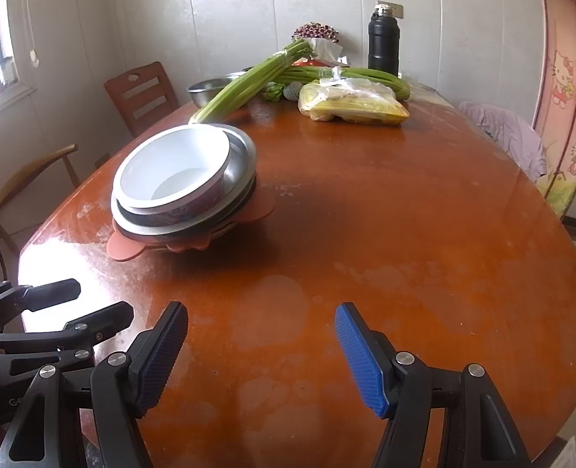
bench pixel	no bench in view
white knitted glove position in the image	not in frame
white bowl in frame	yes
